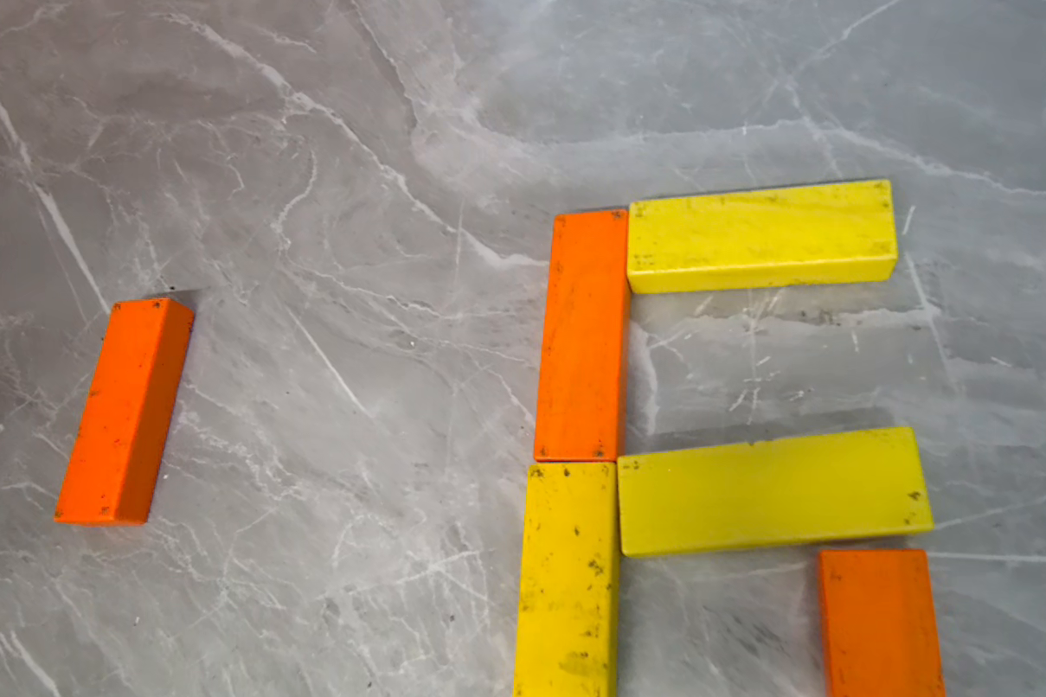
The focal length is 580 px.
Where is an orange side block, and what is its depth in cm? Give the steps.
Pixel: (110, 481)
Edge pixels: (98, 524), (159, 299)
Size in pixels = √((159 - 98)² + (524 - 299)²) = 233 px
Physical size ≈ 8.9 cm
Distance from the camera = focal length × physical size / size in pixels = 580 × 8.9 / 233 = 22.2 cm
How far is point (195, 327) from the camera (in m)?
0.260
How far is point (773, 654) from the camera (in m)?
0.177
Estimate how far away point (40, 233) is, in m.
0.298
